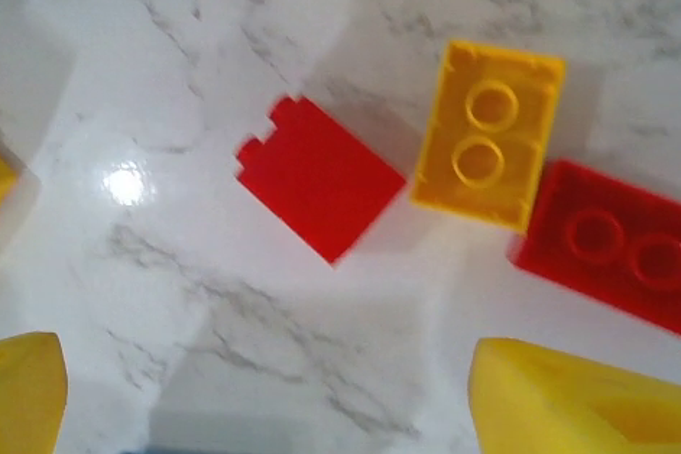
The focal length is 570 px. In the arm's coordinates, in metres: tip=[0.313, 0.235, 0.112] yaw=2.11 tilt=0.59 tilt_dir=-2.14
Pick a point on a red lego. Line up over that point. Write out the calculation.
Red lego: at (321, 177)
Where the gripper would land: (354, 283)
Error right in the image ~ -0.003 m
Error up in the image ~ 0.033 m
Image right, in the arm's axes = (cos(yaw), sin(yaw)) = (cos(2.11), sin(2.11)) = (-0.513, 0.858)
Image up, in the arm's axes = (-sin(yaw), cos(yaw)) = (-0.858, -0.513)
Move = error right * image right + error up * image up = -0.003 * (-0.513, 0.858) + 0.033 * (-0.858, -0.513) = (-0.027, -0.020) m
New position = tip + move = (0.313, 0.235) + (-0.027, -0.020) = (0.286, 0.215) m
Distance to move = sqrt((-0.027)**2 + (-0.020)**2) = 0.034 m
Lined up to begin with (within 0.02 m)? 0.034 >= 0.02, so no
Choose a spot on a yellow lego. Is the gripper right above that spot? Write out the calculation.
Yellow lego: at (485, 135)
Where the gripper would land: (354, 283)
Error right in the image ~ 0.040 m
Error up in the image ~ 0.045 m
Image right, in the arm's axes = (cos(yaw), sin(yaw)) = (cos(2.11), sin(2.11)) = (-0.513, 0.858)
Image up, in the arm's axes = (-sin(yaw), cos(yaw)) = (-0.858, -0.513)
Move = error right * image right + error up * image up = 0.040 * (-0.513, 0.858) + 0.045 * (-0.858, -0.513) = (-0.059, 0.011) m
New position = tip + move = (0.313, 0.235) + (-0.059, 0.011) = (0.254, 0.246) m
Distance to move = sqrt((-0.059)**2 + 0.011**2) = 0.060 m
Lined up (within 0.02 m)? 0.060 >= 0.02, so no
